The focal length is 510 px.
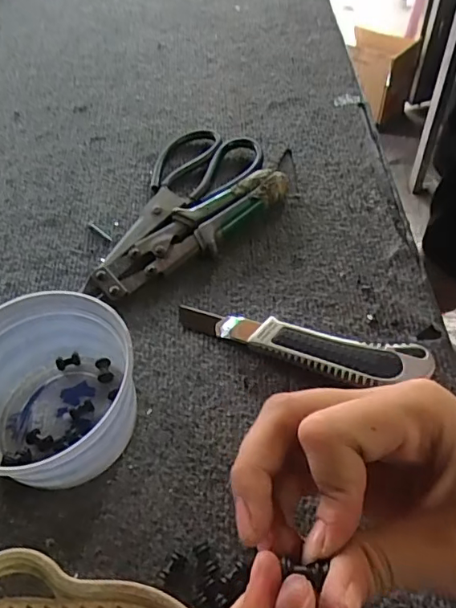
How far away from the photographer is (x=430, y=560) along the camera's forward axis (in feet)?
0.536

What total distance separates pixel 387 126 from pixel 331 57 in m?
1.704

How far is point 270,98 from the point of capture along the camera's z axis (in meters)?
0.568

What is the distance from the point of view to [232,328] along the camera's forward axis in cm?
38.3

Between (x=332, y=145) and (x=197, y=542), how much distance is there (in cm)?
38.5

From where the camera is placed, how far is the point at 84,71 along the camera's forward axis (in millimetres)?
633

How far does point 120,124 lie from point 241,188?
192 mm

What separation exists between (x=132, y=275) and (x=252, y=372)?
0.128 m

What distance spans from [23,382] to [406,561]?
0.295 metres

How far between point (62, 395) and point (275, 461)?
0.231m

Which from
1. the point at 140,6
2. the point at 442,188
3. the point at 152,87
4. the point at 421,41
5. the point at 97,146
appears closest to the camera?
the point at 97,146

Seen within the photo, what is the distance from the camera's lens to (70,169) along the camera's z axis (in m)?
0.518

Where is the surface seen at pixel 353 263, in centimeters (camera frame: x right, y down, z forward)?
(10.2, -3.3, 42.2)

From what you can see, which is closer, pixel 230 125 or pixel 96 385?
pixel 96 385

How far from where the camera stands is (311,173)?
49.4 centimetres

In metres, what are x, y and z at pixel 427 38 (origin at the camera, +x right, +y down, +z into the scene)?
(0.729, -0.969, 1.885)

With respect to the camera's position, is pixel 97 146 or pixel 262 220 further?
pixel 97 146

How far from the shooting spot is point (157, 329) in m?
0.396

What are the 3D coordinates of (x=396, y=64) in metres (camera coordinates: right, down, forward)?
(0.643, -0.911, 1.960)

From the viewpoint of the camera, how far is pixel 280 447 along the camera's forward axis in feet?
0.586

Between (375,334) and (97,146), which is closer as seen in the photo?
(375,334)

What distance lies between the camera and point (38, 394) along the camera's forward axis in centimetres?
36.7

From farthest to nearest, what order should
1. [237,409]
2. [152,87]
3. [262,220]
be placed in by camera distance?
[152,87]
[262,220]
[237,409]
